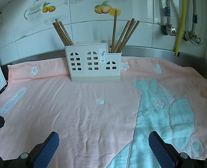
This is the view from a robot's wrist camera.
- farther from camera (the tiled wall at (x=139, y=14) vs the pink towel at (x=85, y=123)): tiled wall
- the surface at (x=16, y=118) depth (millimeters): 257
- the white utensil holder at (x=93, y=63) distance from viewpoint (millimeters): 376
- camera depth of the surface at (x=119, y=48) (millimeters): 354
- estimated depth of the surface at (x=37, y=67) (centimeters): 46
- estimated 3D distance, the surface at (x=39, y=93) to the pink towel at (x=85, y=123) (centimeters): 23
